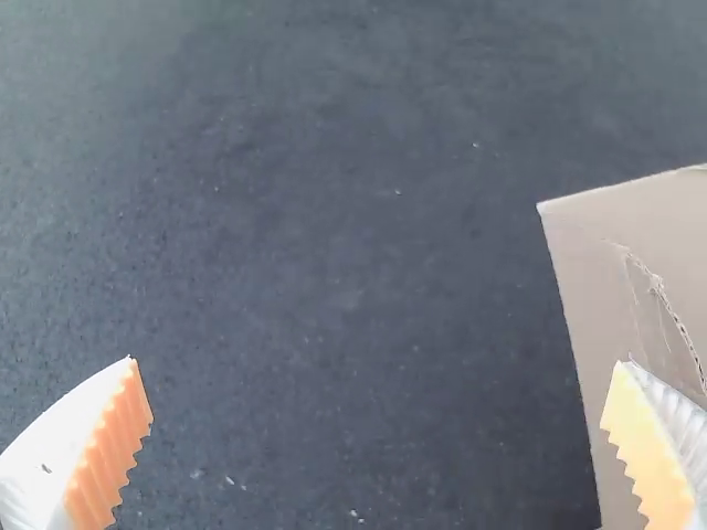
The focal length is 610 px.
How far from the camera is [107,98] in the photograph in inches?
14.43

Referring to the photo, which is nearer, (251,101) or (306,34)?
(251,101)

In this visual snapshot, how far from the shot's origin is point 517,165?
36.1 cm

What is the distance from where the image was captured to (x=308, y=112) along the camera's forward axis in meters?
0.37

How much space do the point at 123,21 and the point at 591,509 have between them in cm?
47.0

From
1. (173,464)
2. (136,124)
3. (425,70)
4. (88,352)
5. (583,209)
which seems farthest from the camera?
(425,70)

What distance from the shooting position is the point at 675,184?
187 mm

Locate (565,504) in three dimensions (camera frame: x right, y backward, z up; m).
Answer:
(0.090, -0.268, -0.112)

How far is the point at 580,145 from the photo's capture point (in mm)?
375

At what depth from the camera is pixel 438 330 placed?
30.6cm

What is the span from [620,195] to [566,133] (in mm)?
209

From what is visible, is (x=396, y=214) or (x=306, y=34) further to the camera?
(x=306, y=34)

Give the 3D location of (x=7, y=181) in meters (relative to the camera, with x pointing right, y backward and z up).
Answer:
(-0.250, -0.329, 0.063)

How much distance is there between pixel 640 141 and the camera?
384mm

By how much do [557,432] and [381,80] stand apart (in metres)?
0.25

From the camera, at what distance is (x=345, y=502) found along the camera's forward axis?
0.26m

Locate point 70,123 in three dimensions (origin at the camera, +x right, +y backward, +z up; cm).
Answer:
(-21.3, -35.5, 10.5)

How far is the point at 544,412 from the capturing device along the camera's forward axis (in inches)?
11.41

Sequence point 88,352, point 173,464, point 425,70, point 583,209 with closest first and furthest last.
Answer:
point 583,209 < point 173,464 < point 88,352 < point 425,70

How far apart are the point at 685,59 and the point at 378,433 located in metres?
0.41

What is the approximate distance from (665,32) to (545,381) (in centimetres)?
36.7

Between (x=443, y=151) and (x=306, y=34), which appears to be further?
(x=306, y=34)

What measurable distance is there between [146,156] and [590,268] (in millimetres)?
272
